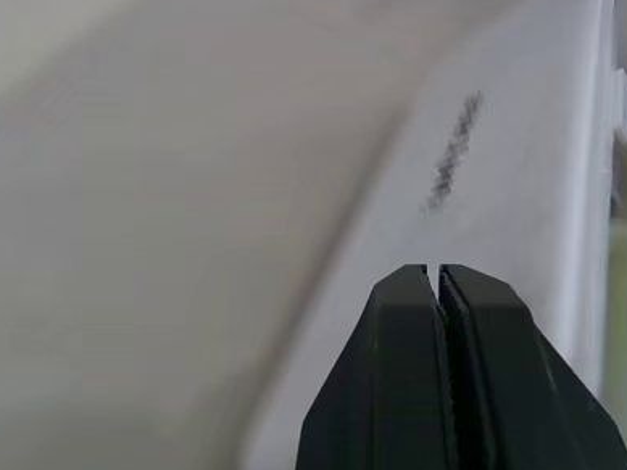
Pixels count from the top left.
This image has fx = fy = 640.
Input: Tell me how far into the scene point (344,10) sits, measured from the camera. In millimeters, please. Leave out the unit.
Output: 351
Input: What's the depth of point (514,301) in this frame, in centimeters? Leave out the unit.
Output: 7.5
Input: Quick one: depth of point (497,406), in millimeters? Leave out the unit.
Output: 62
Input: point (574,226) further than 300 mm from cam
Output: No
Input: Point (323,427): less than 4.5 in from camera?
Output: Yes
